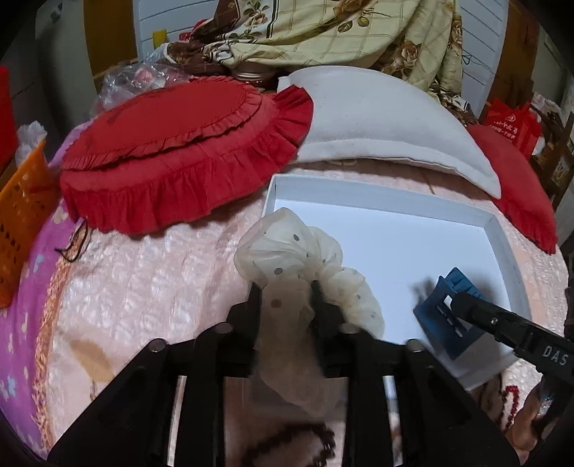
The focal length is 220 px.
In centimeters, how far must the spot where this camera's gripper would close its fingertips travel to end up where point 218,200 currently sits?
10.3

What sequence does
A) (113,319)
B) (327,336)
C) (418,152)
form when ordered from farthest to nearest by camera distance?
(418,152)
(113,319)
(327,336)

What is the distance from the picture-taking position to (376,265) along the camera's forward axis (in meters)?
0.20

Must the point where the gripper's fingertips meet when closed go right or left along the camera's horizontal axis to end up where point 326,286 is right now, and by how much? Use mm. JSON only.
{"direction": "right", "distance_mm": 26}

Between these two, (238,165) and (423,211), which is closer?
(238,165)

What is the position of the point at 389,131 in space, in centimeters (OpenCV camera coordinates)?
(13.7, -13.4, 24.0)

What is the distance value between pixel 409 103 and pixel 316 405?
36.1 cm

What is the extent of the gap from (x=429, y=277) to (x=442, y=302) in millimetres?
57

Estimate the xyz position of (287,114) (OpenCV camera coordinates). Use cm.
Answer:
(0.4, -15.2, 25.0)

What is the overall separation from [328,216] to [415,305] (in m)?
0.13

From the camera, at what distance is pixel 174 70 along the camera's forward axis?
0.47 metres

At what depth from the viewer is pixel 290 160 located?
244 millimetres

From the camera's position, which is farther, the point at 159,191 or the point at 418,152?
the point at 418,152

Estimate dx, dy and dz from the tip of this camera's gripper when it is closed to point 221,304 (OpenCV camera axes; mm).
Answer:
(-51, 21, 37)

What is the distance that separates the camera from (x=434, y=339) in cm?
15.3

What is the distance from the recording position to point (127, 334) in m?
0.14

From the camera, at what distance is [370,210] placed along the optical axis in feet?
0.79

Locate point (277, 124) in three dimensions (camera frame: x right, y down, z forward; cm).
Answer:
(-0.8, -13.3, 24.2)

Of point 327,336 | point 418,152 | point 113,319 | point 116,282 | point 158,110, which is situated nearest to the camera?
point 327,336

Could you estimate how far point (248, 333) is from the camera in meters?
0.07

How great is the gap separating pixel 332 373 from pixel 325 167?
26.4cm

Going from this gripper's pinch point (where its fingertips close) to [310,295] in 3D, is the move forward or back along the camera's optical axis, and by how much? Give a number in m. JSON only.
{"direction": "back", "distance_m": 0.028}

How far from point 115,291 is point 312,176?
0.23 m

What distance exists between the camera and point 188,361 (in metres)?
0.06

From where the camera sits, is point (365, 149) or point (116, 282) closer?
point (116, 282)

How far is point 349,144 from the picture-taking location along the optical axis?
0.25m

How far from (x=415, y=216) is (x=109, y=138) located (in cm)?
38.2
